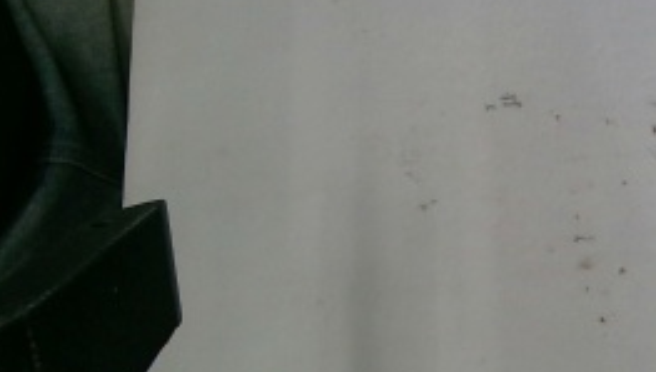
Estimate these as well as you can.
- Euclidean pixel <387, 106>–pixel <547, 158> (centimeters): 7
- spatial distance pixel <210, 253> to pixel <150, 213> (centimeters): 13
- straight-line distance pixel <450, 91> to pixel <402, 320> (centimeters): 10
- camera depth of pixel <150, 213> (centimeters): 9
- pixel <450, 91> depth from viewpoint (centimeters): 23
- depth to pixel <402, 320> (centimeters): 21
